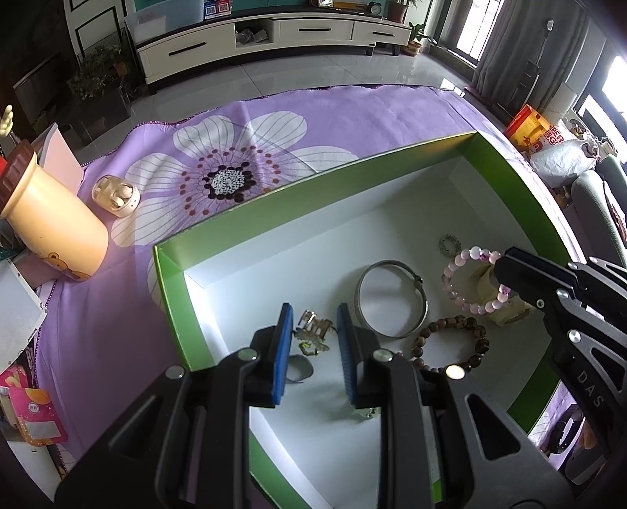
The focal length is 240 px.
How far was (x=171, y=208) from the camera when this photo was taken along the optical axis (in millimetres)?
195

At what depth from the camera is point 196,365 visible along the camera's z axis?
0.085 metres

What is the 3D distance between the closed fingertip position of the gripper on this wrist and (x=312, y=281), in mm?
44

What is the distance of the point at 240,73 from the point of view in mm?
1150

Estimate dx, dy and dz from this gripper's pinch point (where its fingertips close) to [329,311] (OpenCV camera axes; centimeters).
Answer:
(1.1, 1.0, 3.4)

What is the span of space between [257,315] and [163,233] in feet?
0.372

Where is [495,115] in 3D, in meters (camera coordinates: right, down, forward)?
(1.460, -1.068, 1.285)

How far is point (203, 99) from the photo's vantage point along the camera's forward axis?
1.012m

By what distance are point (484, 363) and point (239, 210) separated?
0.715ft

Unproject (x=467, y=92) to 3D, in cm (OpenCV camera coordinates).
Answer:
(132.4, -134.6, 142.2)

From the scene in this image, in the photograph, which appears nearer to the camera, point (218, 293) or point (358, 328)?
point (358, 328)

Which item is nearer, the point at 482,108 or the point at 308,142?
the point at 308,142

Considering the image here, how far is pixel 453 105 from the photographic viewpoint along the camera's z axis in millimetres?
338

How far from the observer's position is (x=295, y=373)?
5.66 inches

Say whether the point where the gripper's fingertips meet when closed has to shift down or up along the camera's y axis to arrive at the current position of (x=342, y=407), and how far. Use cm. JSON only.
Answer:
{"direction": "down", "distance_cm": 7.2}

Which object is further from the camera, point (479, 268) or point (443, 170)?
point (443, 170)

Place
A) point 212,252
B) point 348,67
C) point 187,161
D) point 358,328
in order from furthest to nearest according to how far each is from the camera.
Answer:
point 348,67, point 187,161, point 212,252, point 358,328

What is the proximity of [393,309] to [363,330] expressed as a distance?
0.082 m

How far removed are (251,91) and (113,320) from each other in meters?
1.284

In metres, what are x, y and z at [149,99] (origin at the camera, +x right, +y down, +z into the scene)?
(-1.031, -0.940, 1.030)

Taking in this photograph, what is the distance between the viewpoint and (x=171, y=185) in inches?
8.15

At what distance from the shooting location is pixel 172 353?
0.141 meters

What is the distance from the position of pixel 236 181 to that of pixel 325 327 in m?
0.162

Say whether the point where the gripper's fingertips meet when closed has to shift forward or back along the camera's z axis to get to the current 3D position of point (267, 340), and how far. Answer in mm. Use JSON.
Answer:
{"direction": "back", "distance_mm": 39}

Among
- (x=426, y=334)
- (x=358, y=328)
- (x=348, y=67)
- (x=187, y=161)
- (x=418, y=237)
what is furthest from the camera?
(x=348, y=67)

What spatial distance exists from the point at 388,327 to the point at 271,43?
67.54 inches

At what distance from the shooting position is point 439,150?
0.168 m
